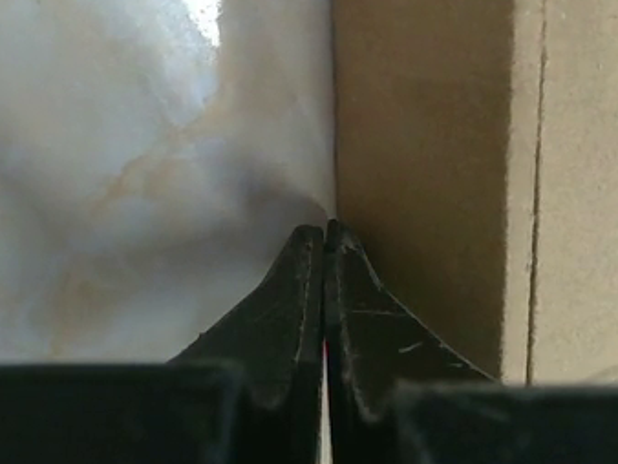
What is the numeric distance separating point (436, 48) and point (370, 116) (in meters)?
0.024

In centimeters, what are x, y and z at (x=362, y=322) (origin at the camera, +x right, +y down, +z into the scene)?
(0.7, 1.1, 9.4)

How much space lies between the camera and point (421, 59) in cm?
11.9

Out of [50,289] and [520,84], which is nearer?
[520,84]

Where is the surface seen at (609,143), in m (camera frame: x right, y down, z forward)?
(0.051, -0.015, 0.119)

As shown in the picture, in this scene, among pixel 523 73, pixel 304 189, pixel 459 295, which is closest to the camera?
pixel 523 73

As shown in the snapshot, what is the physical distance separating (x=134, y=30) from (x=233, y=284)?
0.177ft

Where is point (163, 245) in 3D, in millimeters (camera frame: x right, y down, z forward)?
(-27, 2, 136)

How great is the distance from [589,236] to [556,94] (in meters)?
0.029

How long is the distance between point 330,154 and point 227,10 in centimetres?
3.8

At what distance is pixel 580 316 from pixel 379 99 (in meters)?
0.054

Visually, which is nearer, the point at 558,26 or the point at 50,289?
the point at 558,26

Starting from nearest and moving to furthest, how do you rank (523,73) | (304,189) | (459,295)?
(523,73), (459,295), (304,189)

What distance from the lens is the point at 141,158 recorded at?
129 millimetres

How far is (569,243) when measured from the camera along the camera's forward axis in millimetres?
121

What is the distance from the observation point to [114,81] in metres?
0.122

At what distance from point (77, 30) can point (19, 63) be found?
11 millimetres

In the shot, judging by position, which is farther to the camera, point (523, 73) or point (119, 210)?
point (119, 210)

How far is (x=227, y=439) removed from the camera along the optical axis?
3.7 cm

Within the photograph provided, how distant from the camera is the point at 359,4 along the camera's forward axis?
0.426 ft

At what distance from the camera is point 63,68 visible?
117 mm

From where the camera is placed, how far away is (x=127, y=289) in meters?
0.135

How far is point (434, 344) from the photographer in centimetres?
8.8
